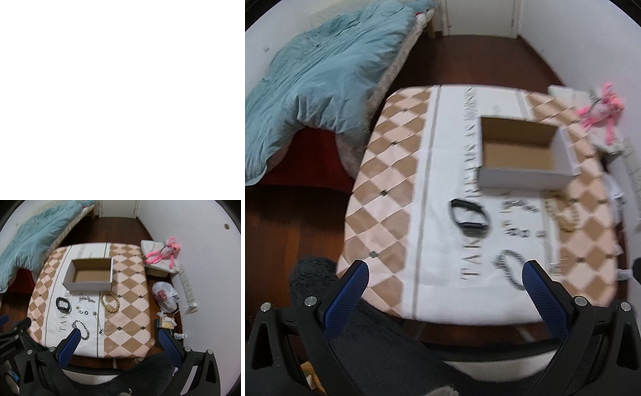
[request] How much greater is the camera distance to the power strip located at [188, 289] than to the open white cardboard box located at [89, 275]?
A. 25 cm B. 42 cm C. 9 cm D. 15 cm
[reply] A. 25 cm
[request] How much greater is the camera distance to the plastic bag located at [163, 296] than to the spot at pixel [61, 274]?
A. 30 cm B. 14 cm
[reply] A. 30 cm
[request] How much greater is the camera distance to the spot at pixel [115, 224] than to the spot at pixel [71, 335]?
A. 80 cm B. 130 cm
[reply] B. 130 cm
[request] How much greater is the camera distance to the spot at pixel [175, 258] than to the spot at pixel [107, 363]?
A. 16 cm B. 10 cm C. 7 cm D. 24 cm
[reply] B. 10 cm
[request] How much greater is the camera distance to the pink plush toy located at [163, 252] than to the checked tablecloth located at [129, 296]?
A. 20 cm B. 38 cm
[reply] B. 38 cm
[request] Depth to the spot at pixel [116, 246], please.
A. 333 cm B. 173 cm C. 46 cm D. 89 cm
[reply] C. 46 cm
